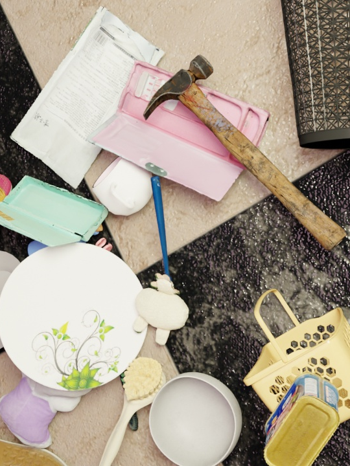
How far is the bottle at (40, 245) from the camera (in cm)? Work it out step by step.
Endpoints: (27, 250), (110, 244)
Real span ≈ 13.8 cm
Span in the image = √((110 - 27)² + (250 - 244)²) = 83 px
Focal length ≈ 590 px
Distance from the camera = focal length · real span / span in the image = 590 · 13.8 / 83 = 98.1 cm
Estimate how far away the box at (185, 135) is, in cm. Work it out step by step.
Endpoints: (126, 84), (259, 142)
Real span ≈ 21.9 cm
Span in the image = √((259 - 126)² + (142 - 84)²) = 145 px
Distance from the camera = focal length · real span / span in the image = 590 · 21.9 / 145 = 89.1 cm
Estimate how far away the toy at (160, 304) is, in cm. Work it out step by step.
Endpoints: (173, 285), (134, 329)
Real span ≈ 9.2 cm
Span in the image = √((173 - 134)² + (329 - 285)²) = 59 px
Distance from the camera = focal length · real span / span in the image = 590 · 9.2 / 59 = 92.0 cm
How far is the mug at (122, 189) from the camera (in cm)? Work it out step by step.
Endpoints: (145, 170), (109, 212)
Real span ≈ 8.5 cm
Span in the image = √((145 - 109)² + (212 - 170)²) = 55 px
Distance from the camera = focal length · real span / span in the image = 590 · 8.5 / 55 = 91.2 cm
